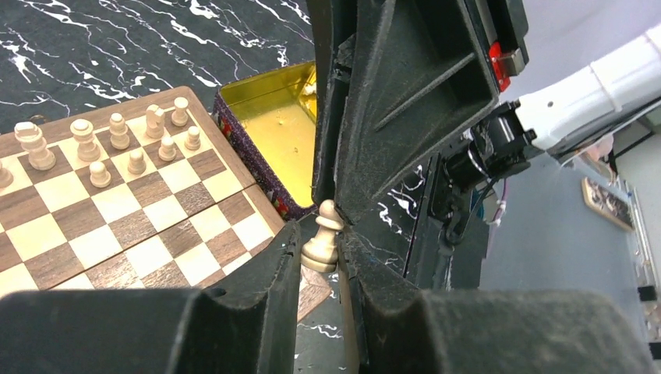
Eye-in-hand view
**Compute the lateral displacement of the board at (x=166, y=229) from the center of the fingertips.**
14.4 cm left

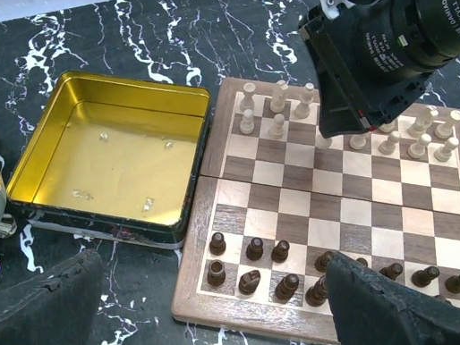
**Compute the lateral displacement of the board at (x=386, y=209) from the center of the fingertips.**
16.9 cm right

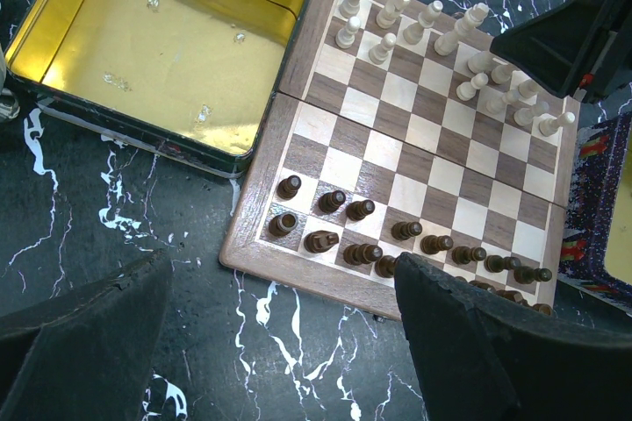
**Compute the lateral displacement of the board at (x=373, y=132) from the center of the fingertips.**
7.4 cm right

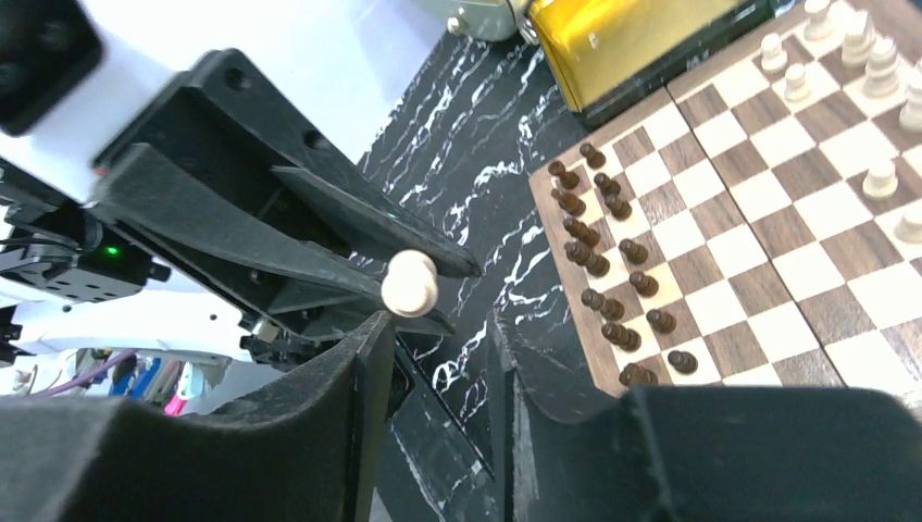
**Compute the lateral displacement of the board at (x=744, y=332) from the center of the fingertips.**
19.3 cm right

